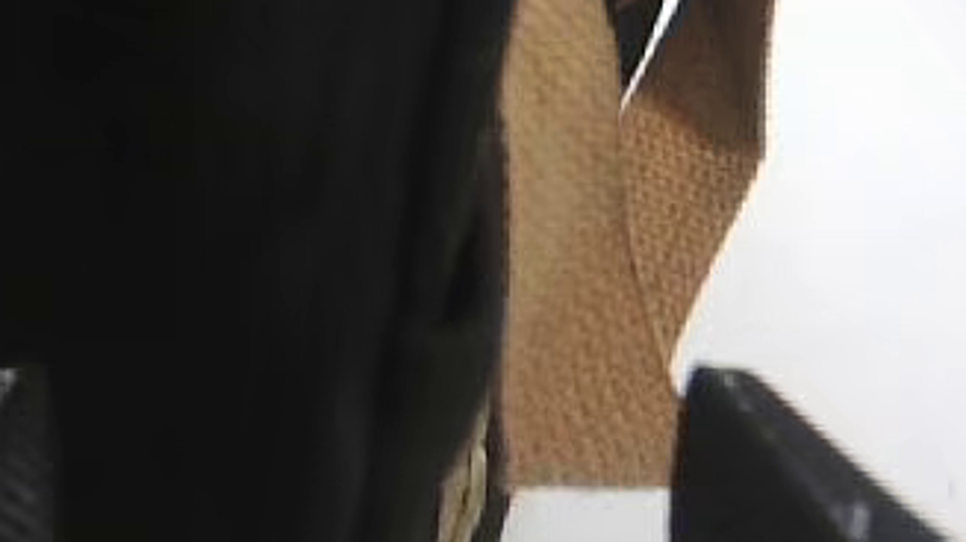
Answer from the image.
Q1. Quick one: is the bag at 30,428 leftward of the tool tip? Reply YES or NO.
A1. YES.

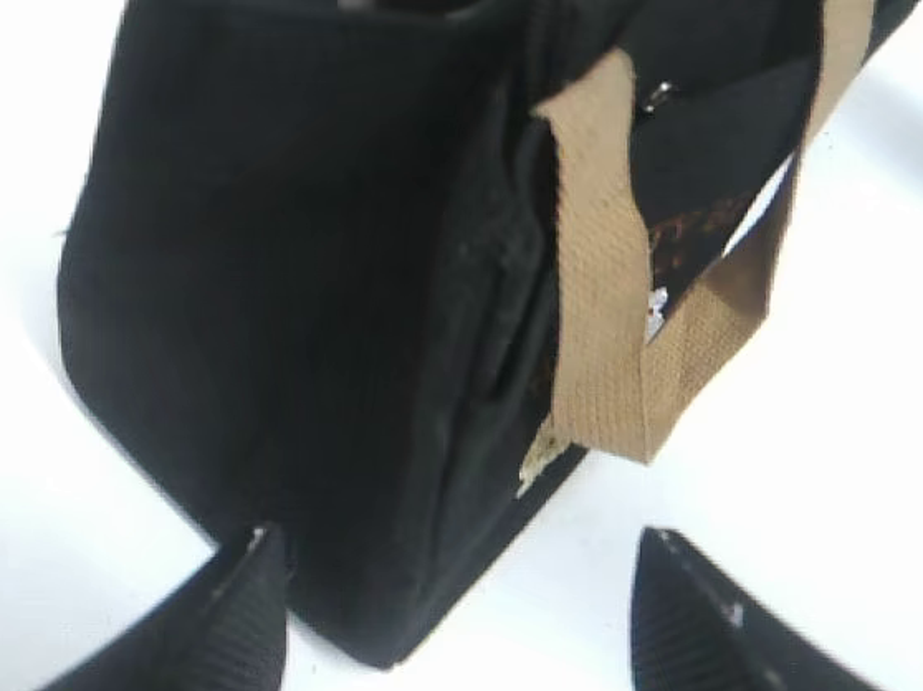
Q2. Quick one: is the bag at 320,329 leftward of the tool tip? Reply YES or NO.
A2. YES.

